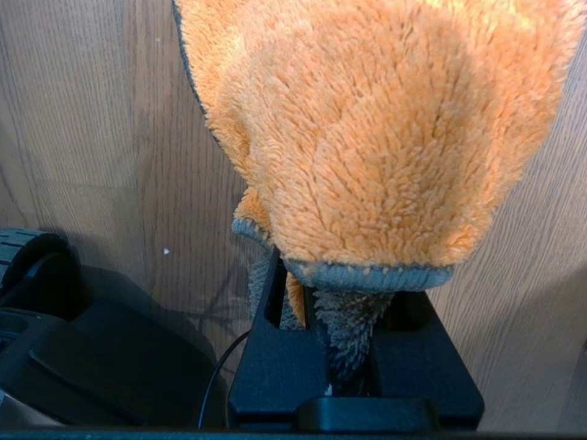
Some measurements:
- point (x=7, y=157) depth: 46.2 centimetres
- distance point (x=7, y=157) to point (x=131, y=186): 14.9 centimetres
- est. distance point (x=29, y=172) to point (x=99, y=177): 8.6 centimetres
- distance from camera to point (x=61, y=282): 48.3 centimetres
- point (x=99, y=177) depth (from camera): 46.2 centimetres
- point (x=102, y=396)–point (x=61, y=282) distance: 19.1 centimetres
